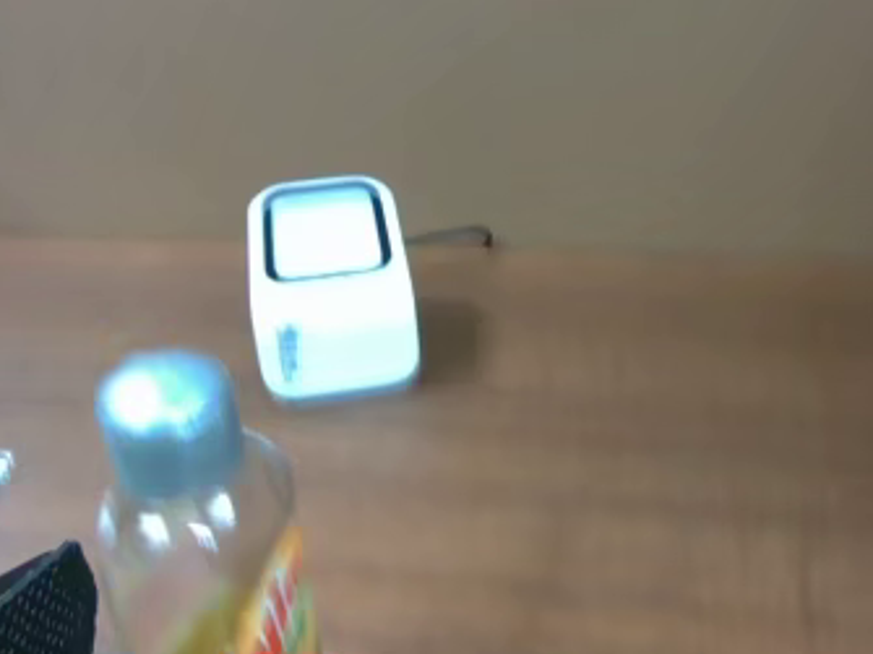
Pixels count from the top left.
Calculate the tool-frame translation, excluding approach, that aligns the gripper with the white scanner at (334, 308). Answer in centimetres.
The gripper should go 9.4 centimetres left and 13.3 centimetres down.

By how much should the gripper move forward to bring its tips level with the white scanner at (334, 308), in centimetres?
34.3 centimetres in the pointing direction.

